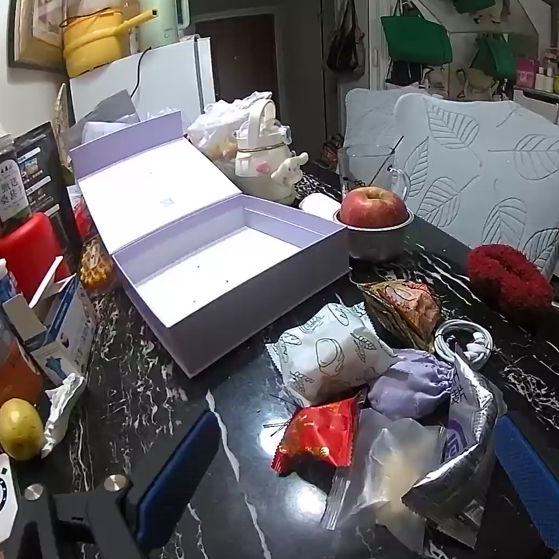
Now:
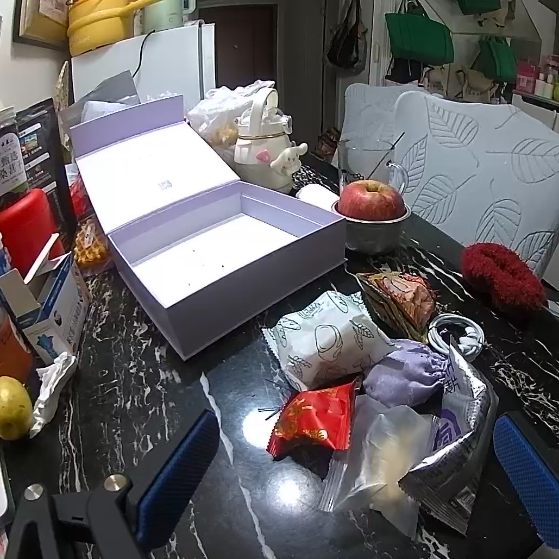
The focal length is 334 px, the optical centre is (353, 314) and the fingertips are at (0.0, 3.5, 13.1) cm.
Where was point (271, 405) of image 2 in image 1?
[276, 421]
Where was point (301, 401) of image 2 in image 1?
[304, 418]
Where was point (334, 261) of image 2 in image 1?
[338, 271]
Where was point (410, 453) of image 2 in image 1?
[415, 468]
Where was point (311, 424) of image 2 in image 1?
[313, 441]
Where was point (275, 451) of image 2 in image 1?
[279, 467]
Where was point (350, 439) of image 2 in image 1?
[352, 455]
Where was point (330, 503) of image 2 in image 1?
[333, 520]
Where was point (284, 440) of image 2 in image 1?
[288, 456]
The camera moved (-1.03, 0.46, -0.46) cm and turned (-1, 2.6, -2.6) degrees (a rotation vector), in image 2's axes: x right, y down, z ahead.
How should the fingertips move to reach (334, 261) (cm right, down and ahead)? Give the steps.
Match in image 1: (338, 271)
Lens distortion: small
Without the rotation = (338, 271) rotated by (1, -2.6, 2.6) degrees = (325, 264)
Shift in x = 325 - 334 = -9 px, too small to triangulate
Depth by eye: about 38.1 cm
Right of the camera = (x - centre x) * depth / focal length = (334 - 353) * 38.1 / 334 = -2.2 cm
Down from the camera = (y - centre y) * depth / focal length = (261 - 314) * 38.1 / 334 = -6.0 cm
From the fingertips = (right, down, depth) - fingertips = (-2.2, -6.0, 38.1) - (0.0, 3.5, 13.1) = (-2.2, -9.5, 25.0) cm
Between the fingers? no
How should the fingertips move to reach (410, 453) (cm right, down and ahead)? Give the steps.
Match in image 1: (415, 468)
Lens distortion: significant, but it mostly cancels in the depth
Without the rotation = (415, 468) rotated by (1, -2.6, 2.6) degrees = (392, 462)
Shift in x = 392 - 410 = -18 px
Pixels from centre = 392 - 353 = 39 px
Depth = (focal length * move right - pixels from centre * move ahead) / shift = (334 * (-1.03) - 39 * (-0.46)) / (-18) = (-344.02 - (-17.94)) / (-18) = -326.08 / (-18) = 18.1 cm
Right of the camera: about 3.4 cm
Down from the camera: about 8.1 cm
From the fingertips = (right, down, depth) - fingertips = (3.4, 8.1, 18.1) - (0.0, 3.5, 13.1) = (3.4, 4.6, 5.0) cm
Between the fingers? no
